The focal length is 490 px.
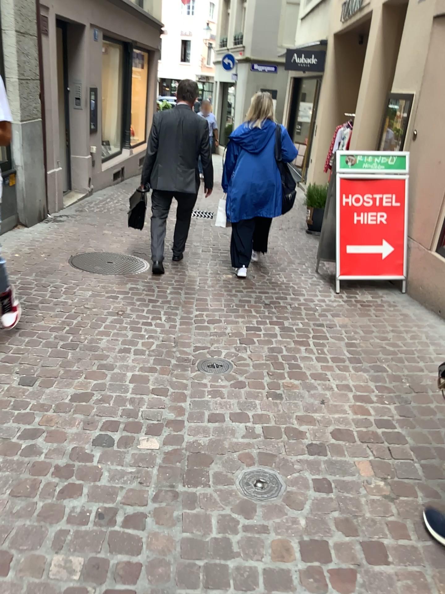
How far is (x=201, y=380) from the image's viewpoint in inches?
107

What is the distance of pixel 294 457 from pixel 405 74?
141 inches

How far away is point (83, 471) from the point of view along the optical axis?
76.7 inches

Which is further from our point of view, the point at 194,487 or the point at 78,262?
the point at 78,262

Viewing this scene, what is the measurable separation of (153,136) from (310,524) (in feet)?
11.0

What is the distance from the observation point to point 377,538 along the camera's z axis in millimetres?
1730

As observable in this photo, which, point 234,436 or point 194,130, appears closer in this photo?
point 234,436

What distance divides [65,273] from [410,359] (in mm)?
2784

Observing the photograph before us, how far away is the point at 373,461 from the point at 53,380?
5.27ft

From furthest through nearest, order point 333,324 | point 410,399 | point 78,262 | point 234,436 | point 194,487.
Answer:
point 78,262, point 333,324, point 410,399, point 234,436, point 194,487

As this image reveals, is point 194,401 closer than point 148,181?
Yes

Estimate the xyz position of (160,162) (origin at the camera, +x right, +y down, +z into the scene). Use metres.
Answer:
(-0.53, -1.10, 4.24)

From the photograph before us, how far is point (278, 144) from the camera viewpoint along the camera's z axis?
14.2ft

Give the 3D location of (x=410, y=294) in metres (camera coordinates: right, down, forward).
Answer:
(1.62, 0.04, 4.24)

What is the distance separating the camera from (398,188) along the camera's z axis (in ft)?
14.0

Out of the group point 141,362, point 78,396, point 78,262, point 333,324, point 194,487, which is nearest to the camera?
point 194,487

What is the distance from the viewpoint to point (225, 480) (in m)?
1.98

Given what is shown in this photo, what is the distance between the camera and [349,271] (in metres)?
4.27

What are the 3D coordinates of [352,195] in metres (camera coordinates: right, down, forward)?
(1.12, -0.82, 4.21)

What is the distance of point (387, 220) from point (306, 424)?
2.54 metres

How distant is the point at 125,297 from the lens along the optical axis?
3.81 m

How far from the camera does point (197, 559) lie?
1.61 meters

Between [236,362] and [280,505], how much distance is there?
116cm
